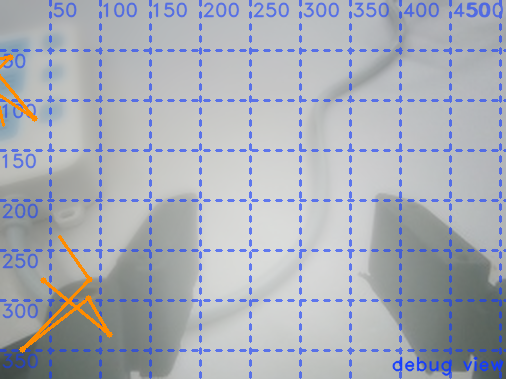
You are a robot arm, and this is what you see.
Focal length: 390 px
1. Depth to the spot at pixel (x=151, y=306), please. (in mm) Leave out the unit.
70
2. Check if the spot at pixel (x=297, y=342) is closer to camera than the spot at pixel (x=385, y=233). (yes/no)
no
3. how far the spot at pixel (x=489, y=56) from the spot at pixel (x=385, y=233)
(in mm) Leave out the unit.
254
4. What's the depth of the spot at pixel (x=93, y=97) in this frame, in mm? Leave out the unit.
262
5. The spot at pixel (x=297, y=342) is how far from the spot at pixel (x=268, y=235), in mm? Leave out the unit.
52
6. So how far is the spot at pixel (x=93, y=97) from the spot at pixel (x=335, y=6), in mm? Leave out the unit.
221
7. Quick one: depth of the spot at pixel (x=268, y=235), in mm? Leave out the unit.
182
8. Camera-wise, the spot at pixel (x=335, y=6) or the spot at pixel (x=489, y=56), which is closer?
spot at pixel (x=489, y=56)
